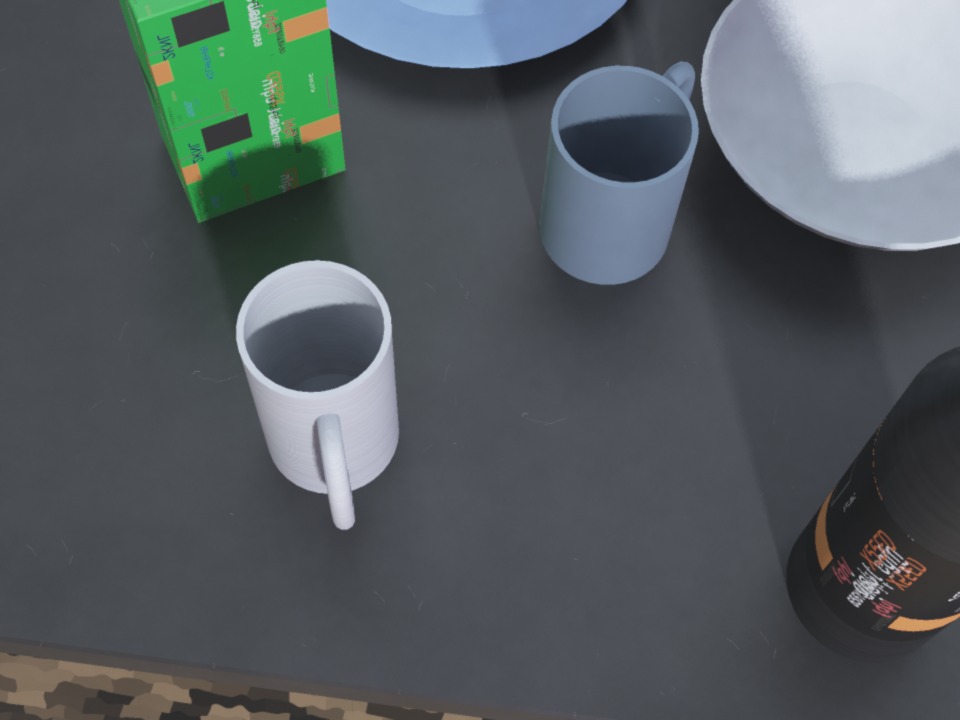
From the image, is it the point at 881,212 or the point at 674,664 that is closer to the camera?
the point at 674,664

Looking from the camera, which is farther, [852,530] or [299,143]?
[299,143]

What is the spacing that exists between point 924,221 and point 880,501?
263 millimetres

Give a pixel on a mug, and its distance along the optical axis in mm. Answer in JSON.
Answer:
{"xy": [618, 146], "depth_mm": 741}

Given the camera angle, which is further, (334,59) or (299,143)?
(334,59)

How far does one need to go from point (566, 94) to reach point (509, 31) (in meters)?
0.135

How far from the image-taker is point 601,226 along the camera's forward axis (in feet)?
2.255

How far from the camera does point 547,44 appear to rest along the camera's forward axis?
2.566 ft

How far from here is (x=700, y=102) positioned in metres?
0.791

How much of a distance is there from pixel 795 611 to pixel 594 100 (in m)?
0.268

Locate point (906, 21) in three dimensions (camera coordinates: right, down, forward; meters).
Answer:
(0.241, -0.191, 0.791)

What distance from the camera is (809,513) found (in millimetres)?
687

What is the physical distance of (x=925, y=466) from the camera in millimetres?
493

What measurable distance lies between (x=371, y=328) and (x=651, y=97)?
0.186 metres

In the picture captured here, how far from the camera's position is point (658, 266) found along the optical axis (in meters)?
0.745

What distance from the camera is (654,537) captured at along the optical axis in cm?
68.0

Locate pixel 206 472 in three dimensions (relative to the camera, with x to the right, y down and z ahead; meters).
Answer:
(-0.135, 0.055, 0.688)

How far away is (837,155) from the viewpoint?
773 millimetres
